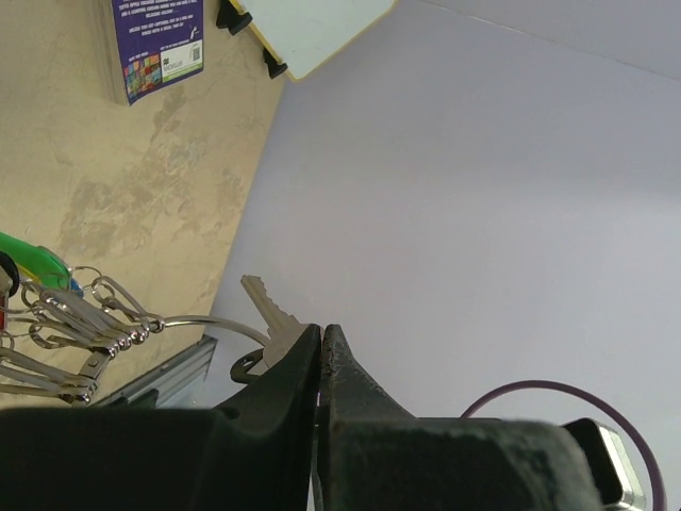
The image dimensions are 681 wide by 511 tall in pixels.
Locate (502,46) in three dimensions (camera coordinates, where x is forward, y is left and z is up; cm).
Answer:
(69.6, -26.6, 36.1)

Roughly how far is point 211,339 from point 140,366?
0.240m

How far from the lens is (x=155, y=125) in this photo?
1.456 feet

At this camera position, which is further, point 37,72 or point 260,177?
point 260,177

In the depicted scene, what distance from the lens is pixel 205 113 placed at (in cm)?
52.6

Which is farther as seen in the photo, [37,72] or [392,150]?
[392,150]

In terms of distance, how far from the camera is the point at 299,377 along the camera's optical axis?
0.090m

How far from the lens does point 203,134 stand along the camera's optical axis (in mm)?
539

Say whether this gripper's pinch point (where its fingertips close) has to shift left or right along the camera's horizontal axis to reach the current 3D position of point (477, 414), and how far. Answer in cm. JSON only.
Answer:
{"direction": "right", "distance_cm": 1.9}

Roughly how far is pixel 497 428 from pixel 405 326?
76.1 centimetres

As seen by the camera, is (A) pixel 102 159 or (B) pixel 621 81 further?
(B) pixel 621 81

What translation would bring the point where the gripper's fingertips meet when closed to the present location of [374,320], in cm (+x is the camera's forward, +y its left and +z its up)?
(63.8, -6.1, -9.2)

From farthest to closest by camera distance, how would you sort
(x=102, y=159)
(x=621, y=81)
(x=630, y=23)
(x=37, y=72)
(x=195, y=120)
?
(x=621, y=81) > (x=630, y=23) > (x=195, y=120) > (x=102, y=159) > (x=37, y=72)

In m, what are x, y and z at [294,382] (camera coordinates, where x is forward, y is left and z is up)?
(0.087, 0.011, -0.026)

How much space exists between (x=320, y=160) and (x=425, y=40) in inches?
10.80

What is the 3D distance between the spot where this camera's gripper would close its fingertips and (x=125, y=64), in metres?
0.322

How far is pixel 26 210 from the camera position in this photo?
33.4 cm

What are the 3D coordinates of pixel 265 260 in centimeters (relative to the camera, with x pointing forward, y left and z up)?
(80.7, 15.7, -0.2)

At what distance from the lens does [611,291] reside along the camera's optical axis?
71.0 cm

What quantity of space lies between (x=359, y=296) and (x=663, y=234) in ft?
1.738

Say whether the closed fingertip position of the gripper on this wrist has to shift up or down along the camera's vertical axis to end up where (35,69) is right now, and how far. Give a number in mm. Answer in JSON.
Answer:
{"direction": "up", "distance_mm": 163}

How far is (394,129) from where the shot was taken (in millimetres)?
740

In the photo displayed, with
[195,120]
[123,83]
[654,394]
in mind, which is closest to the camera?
[123,83]

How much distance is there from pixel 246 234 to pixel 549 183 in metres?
0.559

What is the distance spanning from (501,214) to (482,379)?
0.305 meters

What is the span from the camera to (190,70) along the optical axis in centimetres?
43.3

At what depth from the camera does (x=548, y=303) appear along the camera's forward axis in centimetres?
73.0
